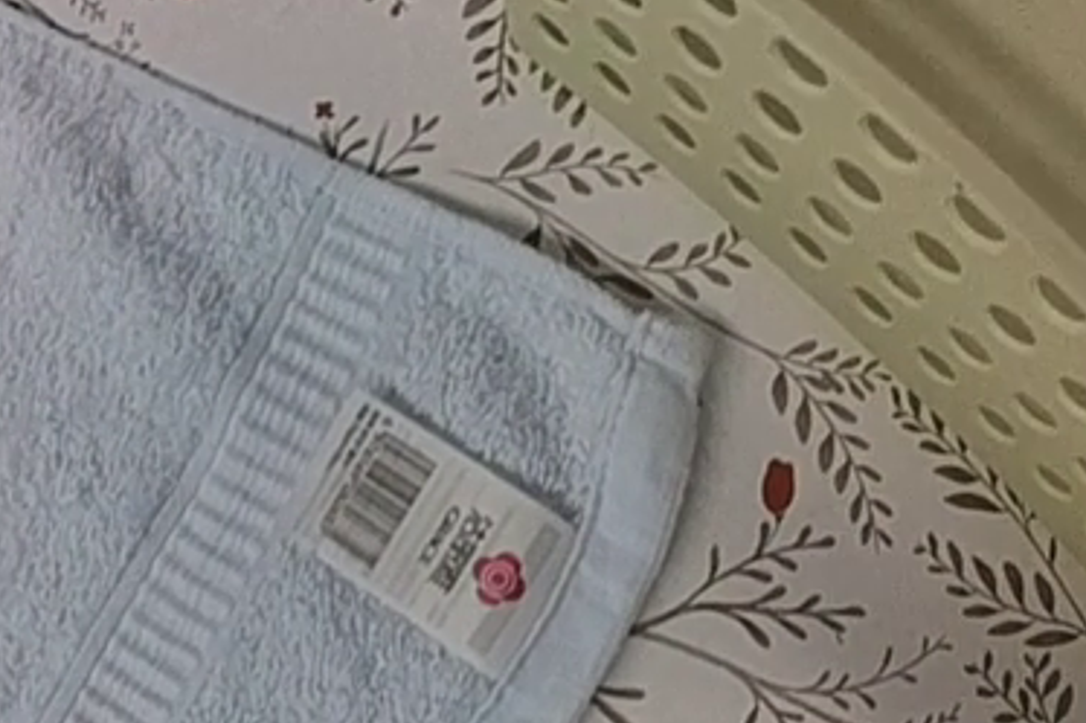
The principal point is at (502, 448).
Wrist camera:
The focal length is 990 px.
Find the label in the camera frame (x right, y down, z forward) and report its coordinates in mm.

(-15, 14, 179)

